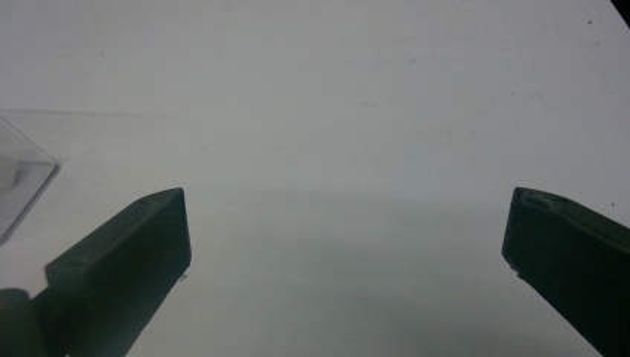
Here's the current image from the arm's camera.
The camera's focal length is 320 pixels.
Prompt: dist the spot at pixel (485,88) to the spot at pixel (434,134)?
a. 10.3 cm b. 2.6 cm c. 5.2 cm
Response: c. 5.2 cm

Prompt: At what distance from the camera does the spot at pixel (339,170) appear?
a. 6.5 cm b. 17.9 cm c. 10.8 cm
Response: b. 17.9 cm

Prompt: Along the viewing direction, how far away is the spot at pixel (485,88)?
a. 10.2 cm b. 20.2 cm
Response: b. 20.2 cm

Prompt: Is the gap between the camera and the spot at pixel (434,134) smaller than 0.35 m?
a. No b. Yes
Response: b. Yes

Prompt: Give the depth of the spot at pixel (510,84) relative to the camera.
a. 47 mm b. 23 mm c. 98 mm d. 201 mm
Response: d. 201 mm

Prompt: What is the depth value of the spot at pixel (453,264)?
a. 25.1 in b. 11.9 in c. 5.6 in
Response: c. 5.6 in

